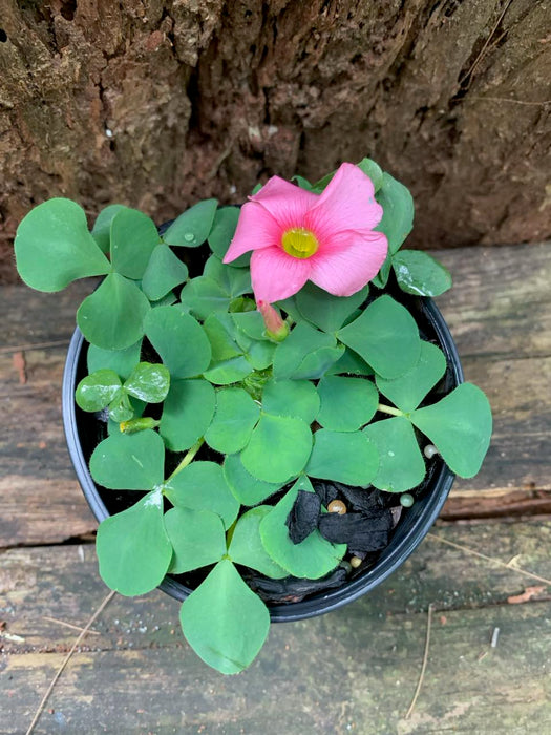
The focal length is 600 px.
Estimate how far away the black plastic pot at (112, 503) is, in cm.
18.4
